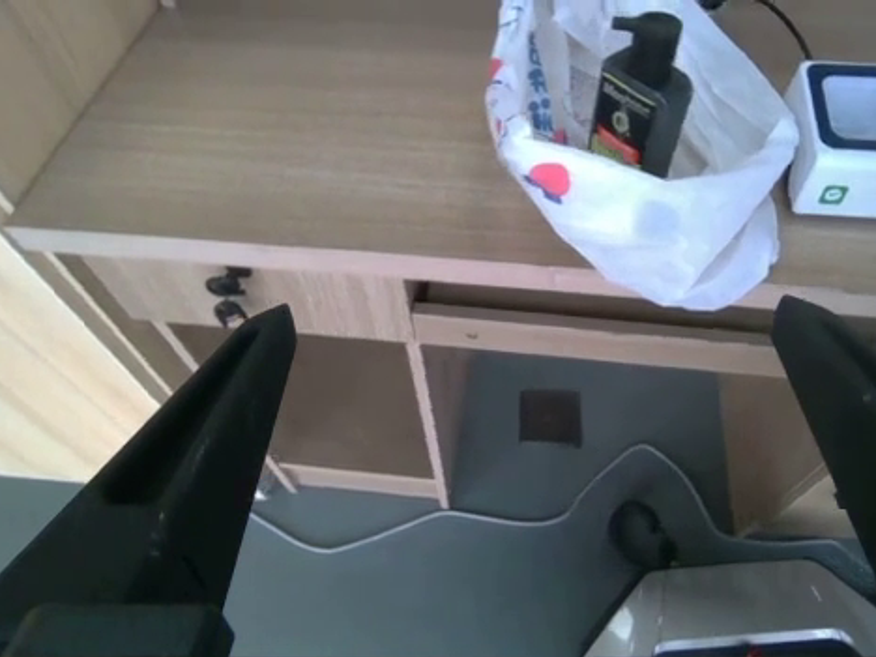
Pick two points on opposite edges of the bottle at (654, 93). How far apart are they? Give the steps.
Actual size ≈ 6.5 cm
Edges: (599, 81), (689, 101)
Apparent size = sqrt((689 - 599)^2 + (101 - 81)^2) = 92 px
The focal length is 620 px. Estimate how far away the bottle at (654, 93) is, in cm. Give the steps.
Distance = focal length * actual size / apparent size = 620 * 6.5 / 92 = 43.8 cm
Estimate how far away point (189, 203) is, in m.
0.50
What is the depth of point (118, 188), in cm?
51.0
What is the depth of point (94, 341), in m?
0.64
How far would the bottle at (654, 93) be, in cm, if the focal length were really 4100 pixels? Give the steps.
Distance = focal length * actual size / apparent size = 4100 * 6.5 / 92 = 289.7 cm
